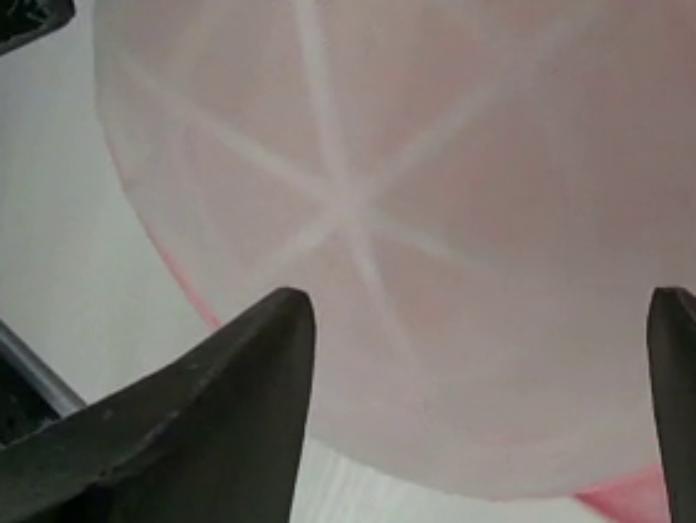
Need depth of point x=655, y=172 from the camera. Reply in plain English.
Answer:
Estimated at 0.151 meters.
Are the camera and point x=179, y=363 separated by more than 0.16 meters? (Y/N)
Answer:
N.
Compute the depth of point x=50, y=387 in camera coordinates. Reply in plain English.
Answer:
Depth: 0.473 meters.
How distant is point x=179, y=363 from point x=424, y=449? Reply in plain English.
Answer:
Estimated: 0.105 meters.
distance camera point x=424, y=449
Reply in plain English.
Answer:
Looks like 0.209 meters.
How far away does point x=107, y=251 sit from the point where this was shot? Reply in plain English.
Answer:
About 0.421 meters.
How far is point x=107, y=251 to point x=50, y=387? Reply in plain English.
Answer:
Around 0.088 meters, point to point.
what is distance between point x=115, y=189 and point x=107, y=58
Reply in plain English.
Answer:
That's roughly 0.202 meters.
